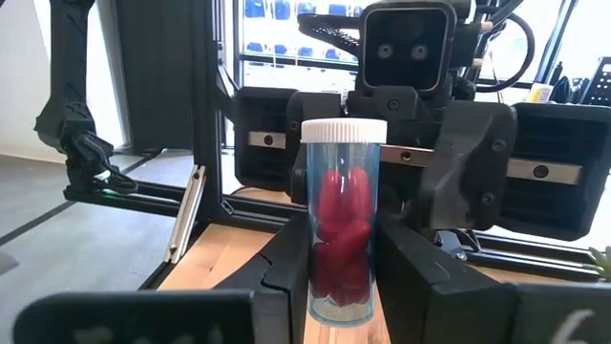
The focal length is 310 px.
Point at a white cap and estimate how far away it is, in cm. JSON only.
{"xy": [327, 130], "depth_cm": 9.1}
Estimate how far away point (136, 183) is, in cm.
59.7
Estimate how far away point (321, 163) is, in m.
0.093
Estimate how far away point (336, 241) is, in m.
0.091
